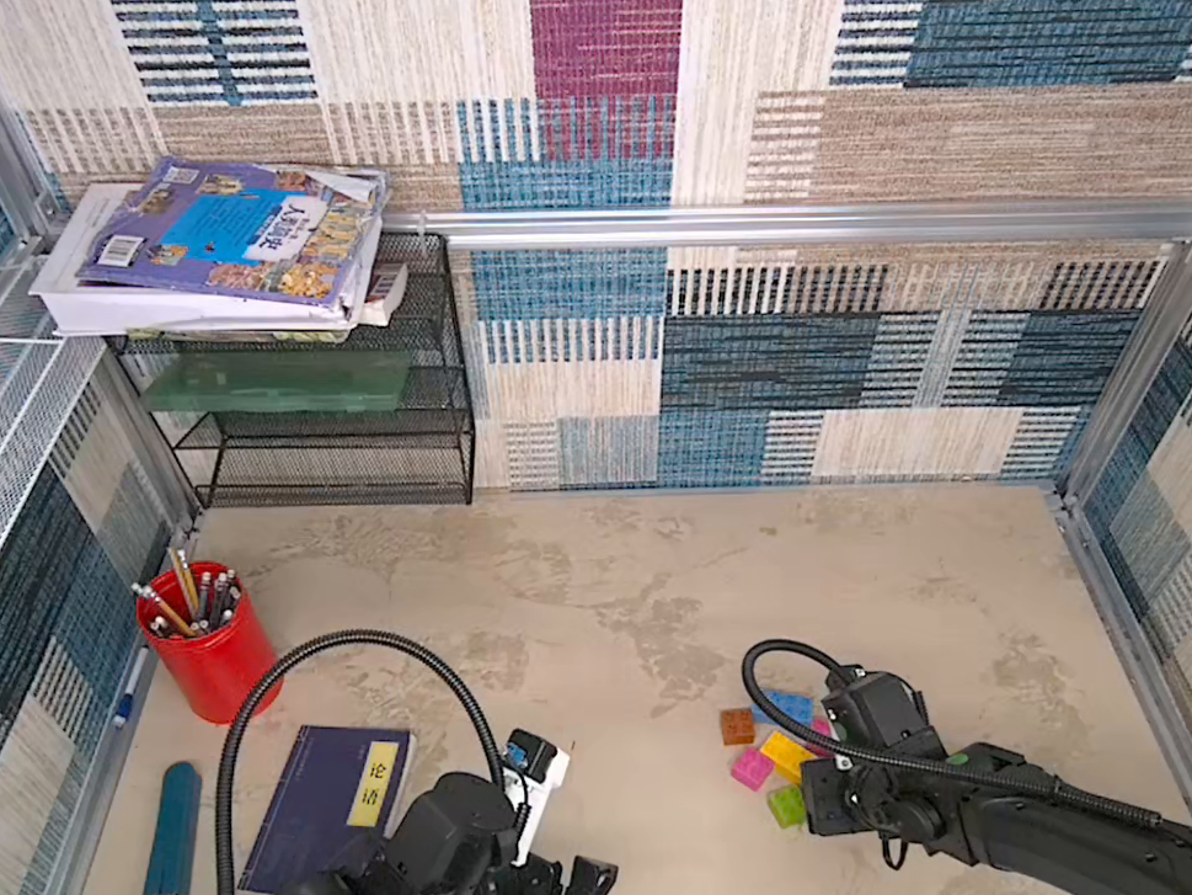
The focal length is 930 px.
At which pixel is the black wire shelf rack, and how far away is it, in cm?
(383, 408), 96.2 cm
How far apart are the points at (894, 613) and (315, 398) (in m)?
0.71
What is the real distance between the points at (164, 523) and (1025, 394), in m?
1.13
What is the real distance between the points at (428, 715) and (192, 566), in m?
0.29
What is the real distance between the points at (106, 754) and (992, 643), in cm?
102.3
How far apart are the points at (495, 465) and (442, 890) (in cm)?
72.6
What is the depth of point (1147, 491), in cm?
112.9
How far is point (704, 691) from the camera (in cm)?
104.6
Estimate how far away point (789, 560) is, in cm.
116.5
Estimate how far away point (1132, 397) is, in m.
1.14
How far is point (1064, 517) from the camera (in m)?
1.23
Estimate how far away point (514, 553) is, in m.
1.17
